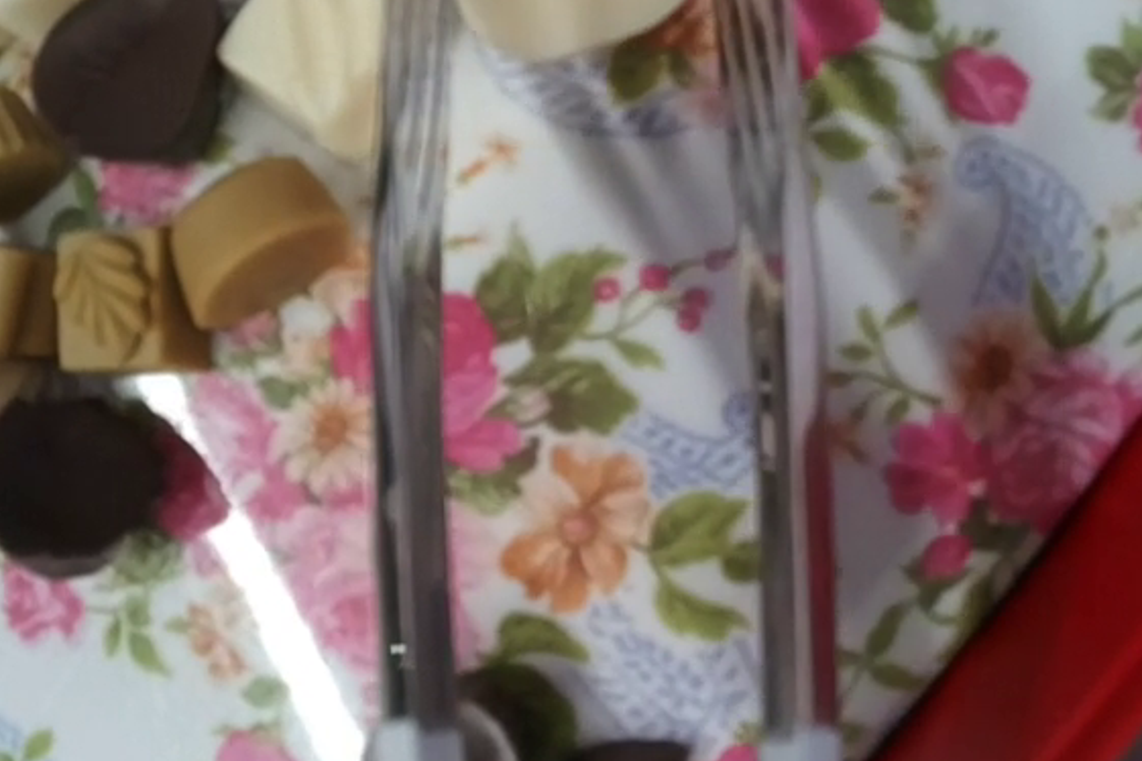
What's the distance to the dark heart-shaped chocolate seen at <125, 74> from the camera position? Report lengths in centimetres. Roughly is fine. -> 14 cm.
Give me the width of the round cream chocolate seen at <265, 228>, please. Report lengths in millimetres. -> That'd be about 25 mm.
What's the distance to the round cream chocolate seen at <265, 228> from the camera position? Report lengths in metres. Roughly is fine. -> It's roughly 0.14 m from the lens.
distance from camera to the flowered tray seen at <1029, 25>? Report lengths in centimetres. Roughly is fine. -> About 14 cm.
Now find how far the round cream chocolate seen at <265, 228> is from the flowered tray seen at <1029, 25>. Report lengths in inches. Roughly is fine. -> Approximately 4 in.
